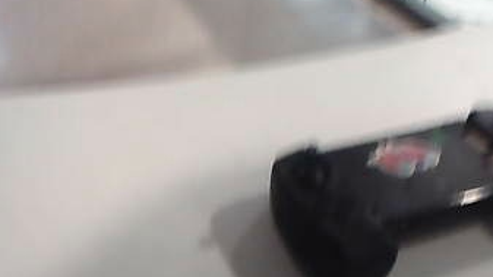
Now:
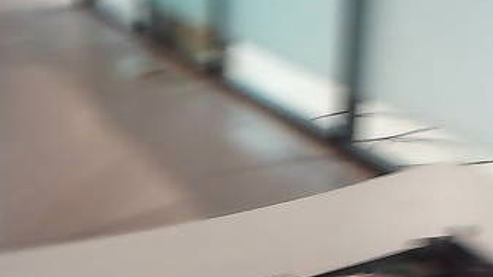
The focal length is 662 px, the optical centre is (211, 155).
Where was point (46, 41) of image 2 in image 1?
out of view
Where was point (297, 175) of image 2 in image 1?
[337, 20]
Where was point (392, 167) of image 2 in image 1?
[439, 20]
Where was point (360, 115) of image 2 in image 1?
out of view
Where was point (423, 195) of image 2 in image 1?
[480, 58]
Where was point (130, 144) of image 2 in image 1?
out of view
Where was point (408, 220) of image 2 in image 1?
[460, 86]
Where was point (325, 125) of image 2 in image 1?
out of view
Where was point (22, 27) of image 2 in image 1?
out of view
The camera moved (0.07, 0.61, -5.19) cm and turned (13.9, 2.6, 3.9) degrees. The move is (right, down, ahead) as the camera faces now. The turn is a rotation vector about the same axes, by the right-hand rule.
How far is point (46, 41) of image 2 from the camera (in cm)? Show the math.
Same point in image 1: out of view, so can't triangulate
Estimated depth ~ 436.1 cm
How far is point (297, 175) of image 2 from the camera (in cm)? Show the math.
Same point in image 1: (337, 20)
Lens distortion: small
With the camera's turn undone = (337, 20) rotated by (-13.9, -2.6, -3.9) degrees = (300, 176)
Parallax in x = 300 - 297 = 3 px, too small to triangulate
Estimated depth ~ 250.7 cm
